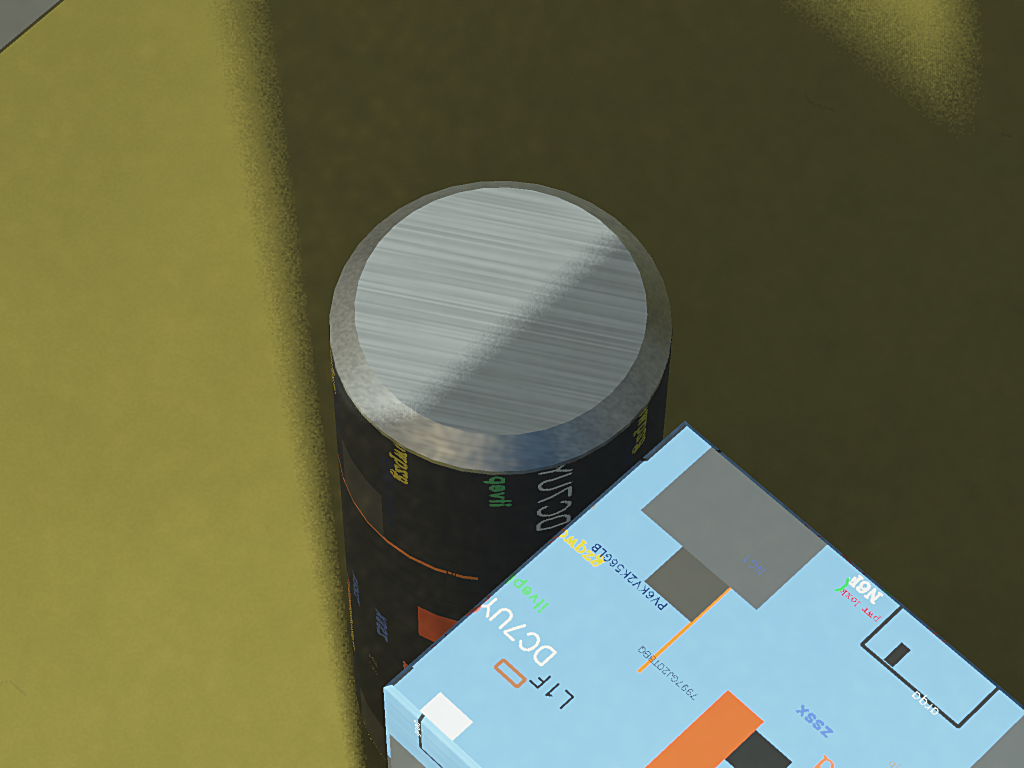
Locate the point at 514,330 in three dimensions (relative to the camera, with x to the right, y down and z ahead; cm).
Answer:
(0.0, -0.8, 51.0)

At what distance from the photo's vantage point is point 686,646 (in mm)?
446

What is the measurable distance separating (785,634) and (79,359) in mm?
251

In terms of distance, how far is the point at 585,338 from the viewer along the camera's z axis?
1.670 ft

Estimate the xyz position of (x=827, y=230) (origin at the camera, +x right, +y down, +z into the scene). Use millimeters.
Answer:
(64, -31, 680)

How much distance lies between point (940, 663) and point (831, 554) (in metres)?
0.02

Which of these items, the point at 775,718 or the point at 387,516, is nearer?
the point at 775,718

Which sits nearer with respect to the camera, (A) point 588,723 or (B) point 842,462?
(A) point 588,723

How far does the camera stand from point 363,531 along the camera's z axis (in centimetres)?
54.3

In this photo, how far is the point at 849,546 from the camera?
64.3 centimetres

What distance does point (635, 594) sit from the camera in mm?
450

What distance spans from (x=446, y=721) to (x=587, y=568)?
0.03 meters

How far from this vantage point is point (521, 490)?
507 mm

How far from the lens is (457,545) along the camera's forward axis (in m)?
0.52

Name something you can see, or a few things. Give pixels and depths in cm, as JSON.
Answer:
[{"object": "can", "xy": [481, 401], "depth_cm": 50.3}]

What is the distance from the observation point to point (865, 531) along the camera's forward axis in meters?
0.64

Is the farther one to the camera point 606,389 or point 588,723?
point 606,389

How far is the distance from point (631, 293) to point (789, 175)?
0.18 meters
